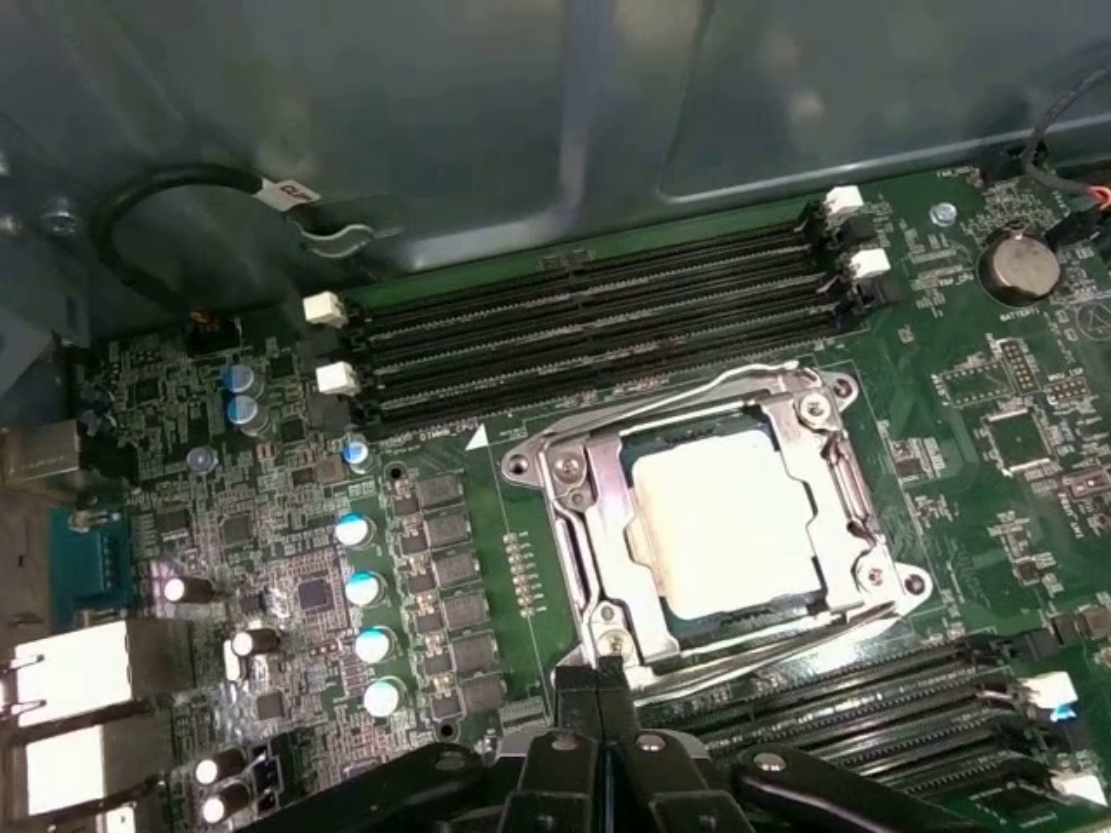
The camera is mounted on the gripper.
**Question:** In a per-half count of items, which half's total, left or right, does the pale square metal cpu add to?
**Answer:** right

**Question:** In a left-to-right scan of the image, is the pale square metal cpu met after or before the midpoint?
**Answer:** after

